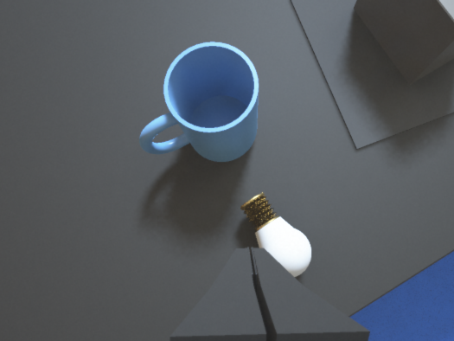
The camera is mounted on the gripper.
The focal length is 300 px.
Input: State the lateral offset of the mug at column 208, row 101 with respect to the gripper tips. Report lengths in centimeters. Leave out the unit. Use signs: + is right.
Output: -2.5
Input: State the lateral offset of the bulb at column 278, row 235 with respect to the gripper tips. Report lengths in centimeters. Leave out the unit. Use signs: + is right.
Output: +3.3
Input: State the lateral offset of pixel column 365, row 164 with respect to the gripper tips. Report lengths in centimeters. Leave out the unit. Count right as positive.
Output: +12.5
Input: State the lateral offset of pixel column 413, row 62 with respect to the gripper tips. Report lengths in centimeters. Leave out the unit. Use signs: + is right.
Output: +16.3
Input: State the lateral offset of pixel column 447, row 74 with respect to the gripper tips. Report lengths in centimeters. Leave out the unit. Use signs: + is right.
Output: +20.8
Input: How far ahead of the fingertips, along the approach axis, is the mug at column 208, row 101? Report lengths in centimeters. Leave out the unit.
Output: 21.0
